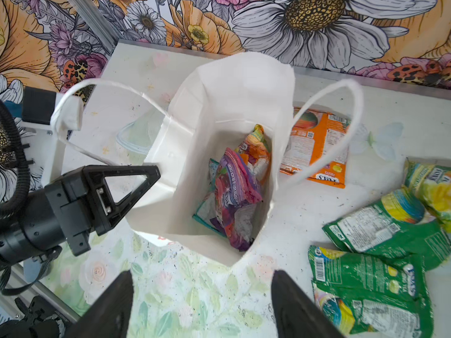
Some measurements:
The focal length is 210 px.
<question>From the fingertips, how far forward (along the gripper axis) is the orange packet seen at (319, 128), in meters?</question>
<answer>Roughly 0.346 meters.</answer>
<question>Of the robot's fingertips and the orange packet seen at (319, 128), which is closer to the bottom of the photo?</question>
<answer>The robot's fingertips.</answer>
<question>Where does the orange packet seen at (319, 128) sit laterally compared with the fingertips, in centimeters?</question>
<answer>Right by 24.6 centimeters.</answer>
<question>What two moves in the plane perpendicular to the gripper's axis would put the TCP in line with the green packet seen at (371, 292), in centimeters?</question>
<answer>Right by 27.8 centimeters / down by 23.7 centimeters.</answer>
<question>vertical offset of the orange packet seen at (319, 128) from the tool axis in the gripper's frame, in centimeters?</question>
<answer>Down by 4.2 centimeters.</answer>
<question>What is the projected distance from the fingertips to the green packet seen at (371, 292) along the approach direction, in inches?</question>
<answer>Roughly 5.8 inches.</answer>
